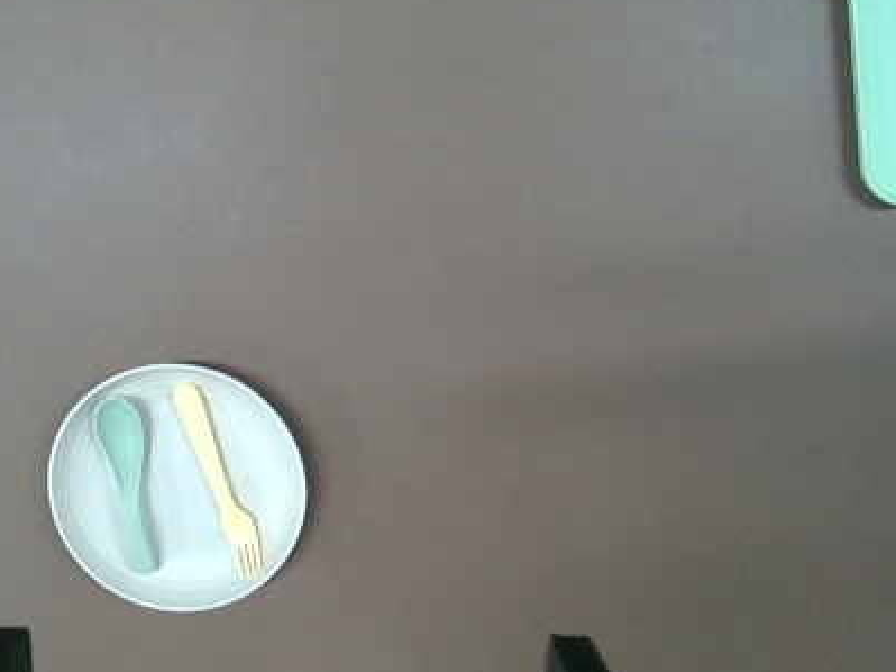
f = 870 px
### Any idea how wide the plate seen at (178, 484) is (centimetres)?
20.1 cm

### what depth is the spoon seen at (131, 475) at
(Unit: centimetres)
67.5 cm

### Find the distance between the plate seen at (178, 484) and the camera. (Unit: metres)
0.685 m

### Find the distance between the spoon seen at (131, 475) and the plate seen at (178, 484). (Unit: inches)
1.5 in

